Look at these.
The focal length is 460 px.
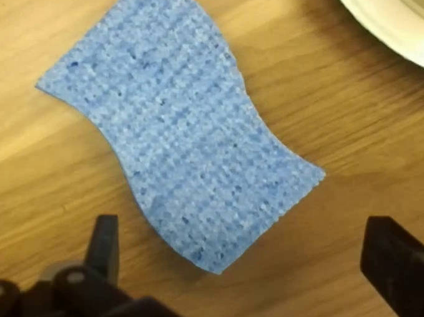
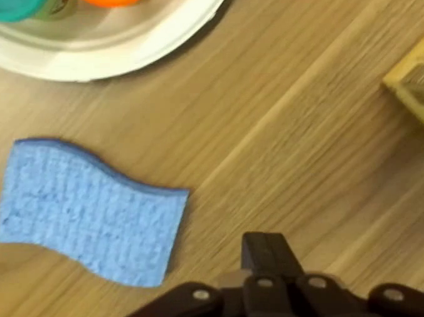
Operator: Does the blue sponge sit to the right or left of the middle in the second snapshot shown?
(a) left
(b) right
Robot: a
